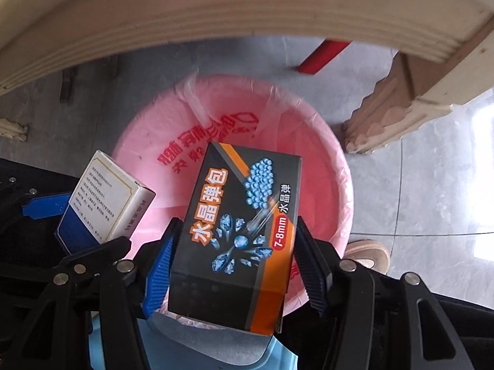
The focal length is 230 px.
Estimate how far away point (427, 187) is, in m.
0.400
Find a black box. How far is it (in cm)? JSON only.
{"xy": [239, 232], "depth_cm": 9.7}
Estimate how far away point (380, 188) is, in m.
0.424
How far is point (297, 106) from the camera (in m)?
0.205
